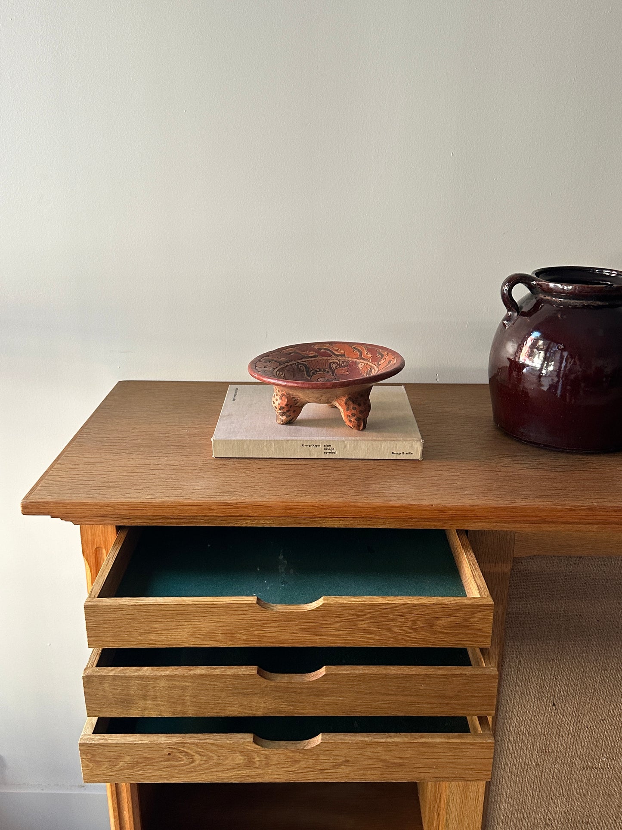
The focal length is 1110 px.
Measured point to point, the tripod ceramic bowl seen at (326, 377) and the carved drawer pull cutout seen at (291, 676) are 40 cm apart.
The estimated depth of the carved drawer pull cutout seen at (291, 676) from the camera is 128 cm.
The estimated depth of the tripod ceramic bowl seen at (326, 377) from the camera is 147 cm.
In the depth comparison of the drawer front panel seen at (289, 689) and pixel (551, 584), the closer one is the drawer front panel seen at (289, 689).
